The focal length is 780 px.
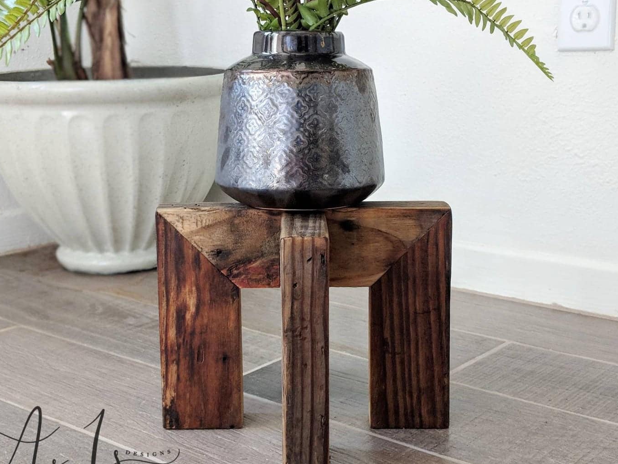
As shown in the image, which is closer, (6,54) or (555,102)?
(6,54)

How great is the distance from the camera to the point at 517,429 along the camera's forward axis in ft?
2.90

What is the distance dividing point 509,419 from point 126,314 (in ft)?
2.21

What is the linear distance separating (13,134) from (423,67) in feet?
2.45

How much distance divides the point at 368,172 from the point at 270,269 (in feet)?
0.49

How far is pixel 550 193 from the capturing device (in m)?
1.32

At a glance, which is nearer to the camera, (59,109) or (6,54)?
(6,54)

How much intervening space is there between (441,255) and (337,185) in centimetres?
15

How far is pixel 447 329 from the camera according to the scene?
861 millimetres

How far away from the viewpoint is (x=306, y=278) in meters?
0.73

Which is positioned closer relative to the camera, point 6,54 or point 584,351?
point 6,54

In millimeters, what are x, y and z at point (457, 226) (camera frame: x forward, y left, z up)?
(1439, -272, 11)

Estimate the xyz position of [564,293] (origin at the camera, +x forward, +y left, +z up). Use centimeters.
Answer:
(132, -43, -10)

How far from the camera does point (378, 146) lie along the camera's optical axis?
2.76ft

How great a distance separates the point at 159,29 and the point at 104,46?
28 centimetres

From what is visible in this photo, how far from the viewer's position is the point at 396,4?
1.43 m

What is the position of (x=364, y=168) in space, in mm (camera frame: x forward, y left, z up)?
(816, -58, 66)

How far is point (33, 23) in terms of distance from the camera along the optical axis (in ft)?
2.36

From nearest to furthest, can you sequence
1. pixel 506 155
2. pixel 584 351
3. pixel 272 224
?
pixel 272 224 → pixel 584 351 → pixel 506 155

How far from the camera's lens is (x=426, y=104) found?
56.2 inches

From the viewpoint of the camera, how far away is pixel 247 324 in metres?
1.26

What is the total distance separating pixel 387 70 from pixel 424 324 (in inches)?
28.5

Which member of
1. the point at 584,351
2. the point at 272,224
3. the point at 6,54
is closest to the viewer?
the point at 6,54
